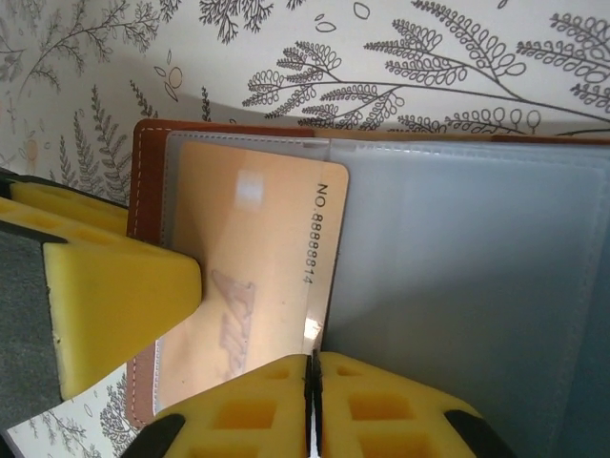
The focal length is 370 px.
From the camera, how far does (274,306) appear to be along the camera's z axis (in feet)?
0.33

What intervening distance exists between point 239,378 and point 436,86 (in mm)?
76

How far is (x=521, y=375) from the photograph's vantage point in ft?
0.24

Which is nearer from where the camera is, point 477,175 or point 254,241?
point 477,175

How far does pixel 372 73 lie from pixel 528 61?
0.109 feet

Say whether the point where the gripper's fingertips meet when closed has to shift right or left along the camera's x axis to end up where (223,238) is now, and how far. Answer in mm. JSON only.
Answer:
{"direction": "left", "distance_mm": 25}

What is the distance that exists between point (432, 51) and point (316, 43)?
31mm

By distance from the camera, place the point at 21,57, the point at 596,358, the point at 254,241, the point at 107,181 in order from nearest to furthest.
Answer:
the point at 596,358
the point at 254,241
the point at 107,181
the point at 21,57

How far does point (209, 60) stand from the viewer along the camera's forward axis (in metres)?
0.12

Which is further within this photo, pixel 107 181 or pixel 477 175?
pixel 107 181

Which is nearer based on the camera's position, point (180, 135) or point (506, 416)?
point (506, 416)

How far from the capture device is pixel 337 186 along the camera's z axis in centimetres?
8.8

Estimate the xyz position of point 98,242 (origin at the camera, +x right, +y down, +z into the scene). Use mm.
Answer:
(-51, 3, 91)

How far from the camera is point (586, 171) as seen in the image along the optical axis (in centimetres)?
6.5

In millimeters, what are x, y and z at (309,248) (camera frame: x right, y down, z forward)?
(0, 5, 93)

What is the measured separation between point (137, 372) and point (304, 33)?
0.12 meters

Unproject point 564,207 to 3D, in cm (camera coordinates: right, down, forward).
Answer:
(4.7, -0.4, 6.7)

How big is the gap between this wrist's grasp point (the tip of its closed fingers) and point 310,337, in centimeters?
0.8

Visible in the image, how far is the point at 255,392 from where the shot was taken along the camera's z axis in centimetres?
7.0

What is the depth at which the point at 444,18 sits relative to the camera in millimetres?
80

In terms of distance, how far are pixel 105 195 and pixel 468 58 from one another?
15.0cm

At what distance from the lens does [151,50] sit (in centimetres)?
13.8

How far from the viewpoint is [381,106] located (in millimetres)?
89

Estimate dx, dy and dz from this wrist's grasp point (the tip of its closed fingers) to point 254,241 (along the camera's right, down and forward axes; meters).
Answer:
(-0.015, -0.032, 0.008)

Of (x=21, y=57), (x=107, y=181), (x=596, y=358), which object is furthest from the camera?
(x=21, y=57)

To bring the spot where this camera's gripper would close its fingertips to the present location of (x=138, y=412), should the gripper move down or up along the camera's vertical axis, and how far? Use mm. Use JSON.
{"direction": "down", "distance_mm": 32}

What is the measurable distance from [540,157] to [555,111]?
0.01 metres
